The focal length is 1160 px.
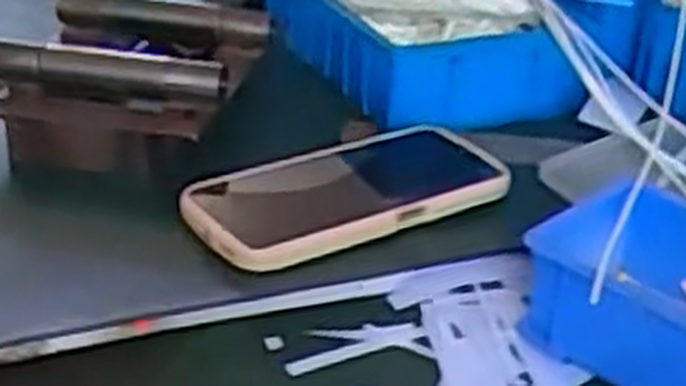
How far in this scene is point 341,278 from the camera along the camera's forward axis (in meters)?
0.556

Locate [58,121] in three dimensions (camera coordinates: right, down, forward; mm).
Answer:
(-154, -39, 642)

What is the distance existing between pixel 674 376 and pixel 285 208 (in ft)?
0.738

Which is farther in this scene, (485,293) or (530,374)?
(485,293)

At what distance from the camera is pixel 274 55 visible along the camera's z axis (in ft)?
2.391

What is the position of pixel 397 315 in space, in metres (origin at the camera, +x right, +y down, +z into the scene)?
(0.026, 0.058, 0.548)

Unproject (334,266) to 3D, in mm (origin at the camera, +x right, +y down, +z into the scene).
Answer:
(-4, 35, 559)

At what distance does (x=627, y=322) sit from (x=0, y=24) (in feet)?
1.671

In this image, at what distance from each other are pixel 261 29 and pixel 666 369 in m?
0.332

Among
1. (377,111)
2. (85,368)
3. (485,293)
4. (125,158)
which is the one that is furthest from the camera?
(377,111)

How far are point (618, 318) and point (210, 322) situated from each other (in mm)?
186

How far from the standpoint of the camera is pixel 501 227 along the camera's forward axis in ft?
1.997

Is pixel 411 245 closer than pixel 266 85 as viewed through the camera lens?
Yes

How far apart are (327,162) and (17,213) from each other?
16.9 centimetres

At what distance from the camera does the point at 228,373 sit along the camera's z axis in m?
0.512

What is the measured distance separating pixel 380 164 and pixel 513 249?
0.111 metres

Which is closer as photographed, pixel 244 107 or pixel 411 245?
pixel 411 245

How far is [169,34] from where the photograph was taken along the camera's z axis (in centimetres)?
73.8

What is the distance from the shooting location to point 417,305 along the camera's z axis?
0.550 metres

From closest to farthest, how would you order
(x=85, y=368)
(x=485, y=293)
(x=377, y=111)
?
1. (x=85, y=368)
2. (x=485, y=293)
3. (x=377, y=111)

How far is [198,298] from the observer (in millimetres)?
534

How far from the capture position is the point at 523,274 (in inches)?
22.40

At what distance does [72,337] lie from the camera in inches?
19.97
